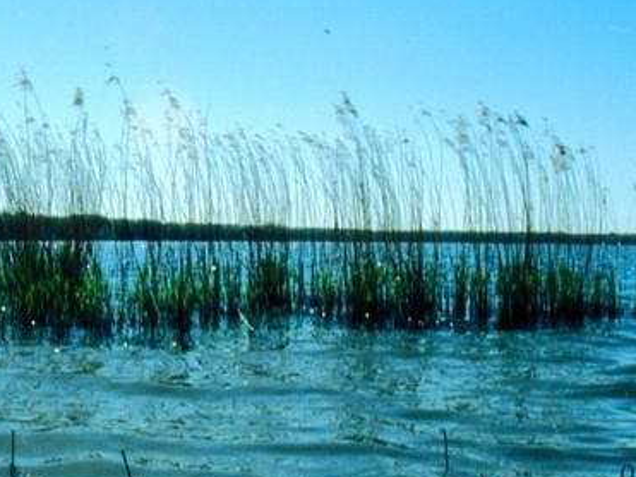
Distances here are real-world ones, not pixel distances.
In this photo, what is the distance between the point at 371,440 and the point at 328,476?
0.88 meters

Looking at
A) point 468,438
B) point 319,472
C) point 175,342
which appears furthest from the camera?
point 175,342

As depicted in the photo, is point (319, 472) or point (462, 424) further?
point (462, 424)

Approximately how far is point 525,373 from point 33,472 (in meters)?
4.72

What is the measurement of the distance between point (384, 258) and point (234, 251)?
1732 mm

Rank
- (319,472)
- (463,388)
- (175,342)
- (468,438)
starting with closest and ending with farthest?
(319,472), (468,438), (463,388), (175,342)

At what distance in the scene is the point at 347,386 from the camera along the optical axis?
722 centimetres

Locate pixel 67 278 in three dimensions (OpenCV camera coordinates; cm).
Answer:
(-260, 41, 994)

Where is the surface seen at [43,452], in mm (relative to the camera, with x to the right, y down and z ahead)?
(-1447, 1125, 4974)

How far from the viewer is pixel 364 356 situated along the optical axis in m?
8.77

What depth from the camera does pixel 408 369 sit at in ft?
26.6

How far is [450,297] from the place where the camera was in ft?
37.9

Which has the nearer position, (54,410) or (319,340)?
(54,410)

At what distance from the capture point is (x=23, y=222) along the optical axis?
32.9 ft

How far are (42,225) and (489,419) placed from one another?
19.0 feet

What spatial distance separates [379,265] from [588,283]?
2.85 metres

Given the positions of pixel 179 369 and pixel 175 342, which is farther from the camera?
pixel 175 342

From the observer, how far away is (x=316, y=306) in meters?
11.1

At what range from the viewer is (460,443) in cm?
555

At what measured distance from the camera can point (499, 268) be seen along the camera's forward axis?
36.2 ft

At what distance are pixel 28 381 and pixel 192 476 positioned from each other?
9.80ft

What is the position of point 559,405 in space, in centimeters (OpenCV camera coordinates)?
(167, 117, 686)

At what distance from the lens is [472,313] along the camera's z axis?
11.3 m
